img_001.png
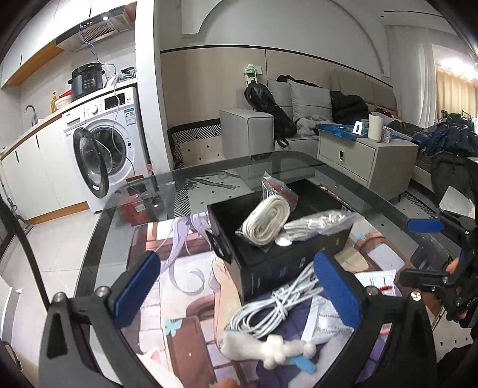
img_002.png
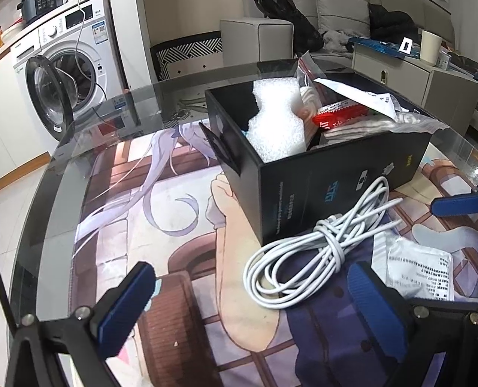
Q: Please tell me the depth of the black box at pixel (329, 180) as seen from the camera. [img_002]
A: 5.3 inches.
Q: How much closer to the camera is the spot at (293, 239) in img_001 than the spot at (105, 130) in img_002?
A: 2.7 inches.
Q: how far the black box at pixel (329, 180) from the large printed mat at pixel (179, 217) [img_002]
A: 4.8 inches.
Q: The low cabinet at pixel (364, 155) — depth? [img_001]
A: 28.0 inches.
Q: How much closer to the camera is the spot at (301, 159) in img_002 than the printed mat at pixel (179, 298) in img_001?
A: 3.6 inches.
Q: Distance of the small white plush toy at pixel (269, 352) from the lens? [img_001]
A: 4.7 inches.
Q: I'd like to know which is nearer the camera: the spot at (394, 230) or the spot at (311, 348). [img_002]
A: The spot at (311, 348).
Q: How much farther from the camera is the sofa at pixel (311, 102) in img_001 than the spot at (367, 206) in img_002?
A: 48.3 inches.
